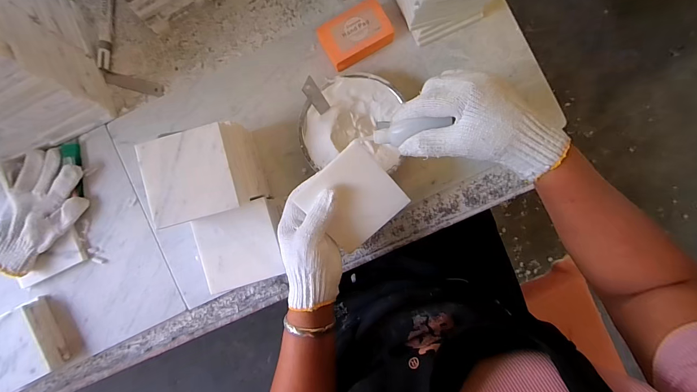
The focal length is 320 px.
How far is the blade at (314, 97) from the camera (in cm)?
40.2
